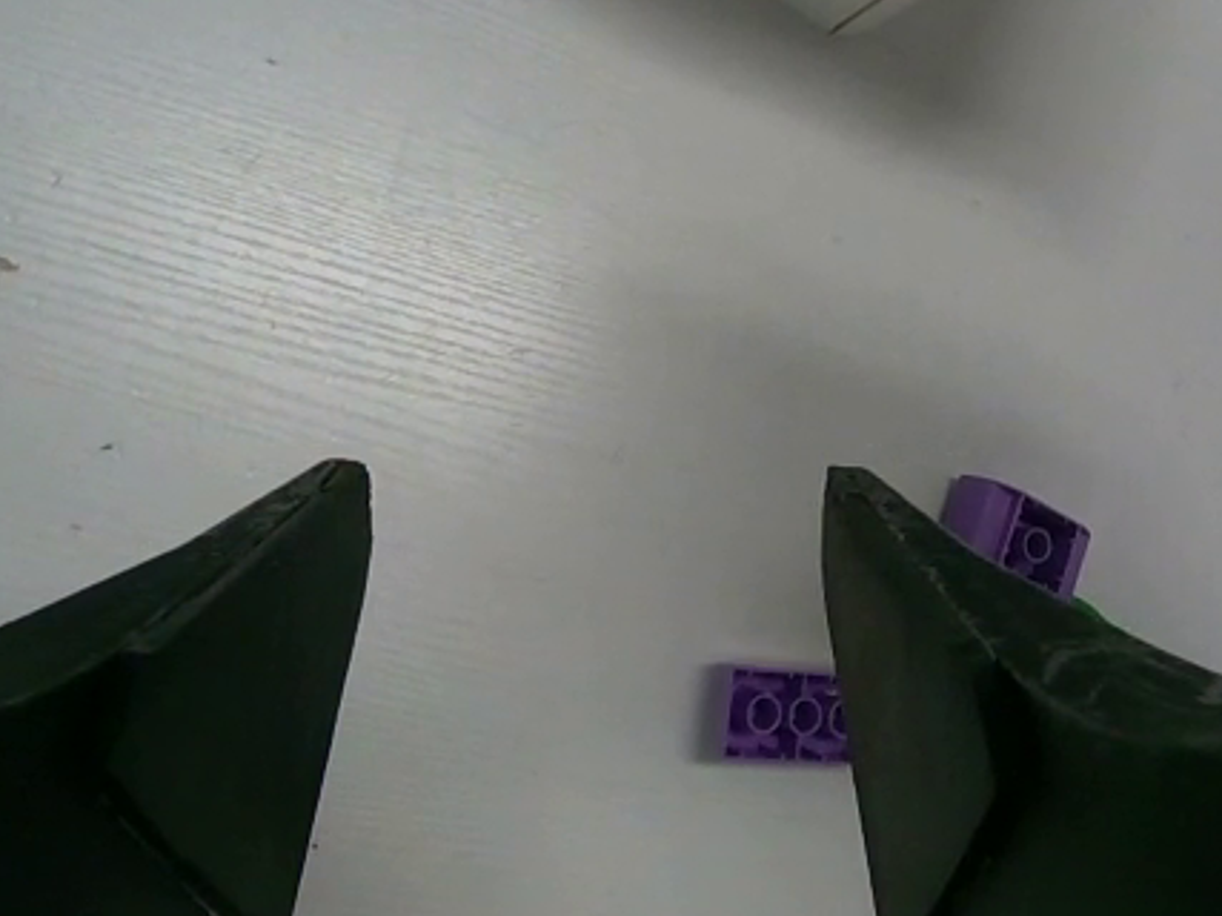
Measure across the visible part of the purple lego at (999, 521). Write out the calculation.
Actual size: about 5.8 cm
Edge pixels: (948, 493), (1081, 567)
Size in the image = sqrt((1081 - 948)^2 + (567 - 493)^2) = 152 px
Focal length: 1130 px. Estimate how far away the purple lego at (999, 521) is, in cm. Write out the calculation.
Distance = focal length * actual size / size in the image = 1130 * 5.8 / 152 = 43.1 cm
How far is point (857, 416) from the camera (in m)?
0.430
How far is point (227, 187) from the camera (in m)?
0.352
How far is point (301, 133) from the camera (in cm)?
36.2
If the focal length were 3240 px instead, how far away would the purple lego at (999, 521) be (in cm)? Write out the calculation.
Distance = focal length * actual size / size in the image = 3240 * 5.8 / 152 = 123.6 cm
